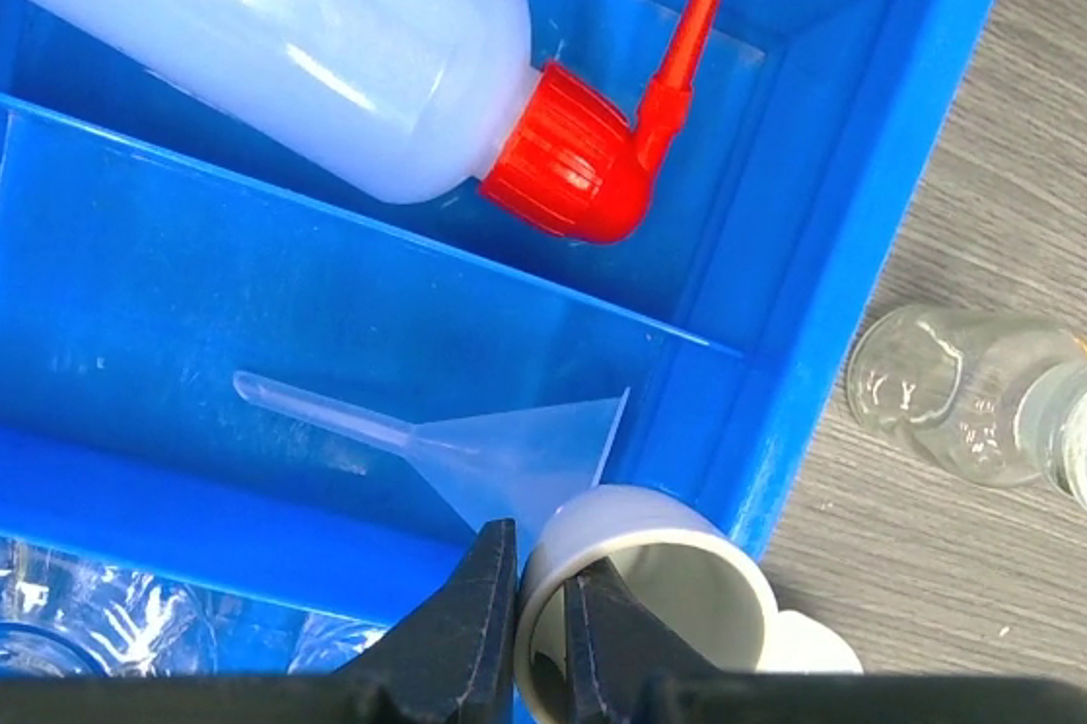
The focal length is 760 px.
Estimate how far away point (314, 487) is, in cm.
22.0
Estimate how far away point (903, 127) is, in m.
0.139
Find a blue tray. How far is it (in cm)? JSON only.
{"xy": [131, 250], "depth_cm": 19.8}
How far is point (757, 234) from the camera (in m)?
0.181
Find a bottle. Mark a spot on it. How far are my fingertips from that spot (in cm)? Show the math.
Where the fingertips would meet: at (540, 550), depth ≈ 14.9 cm
Bottle: at (1008, 401), depth ≈ 18.0 cm
Forward = object depth − fingertip depth = 18.0 − 14.9 = 3.1 cm
Right of the fingertips ≈ 11.1 cm
Down from the fingertips ≈ -3.1 cm
Total distance = √(forward² + right² + down²) = √(3.1² + 11.1² + (-3.1)²) = 11.9 cm
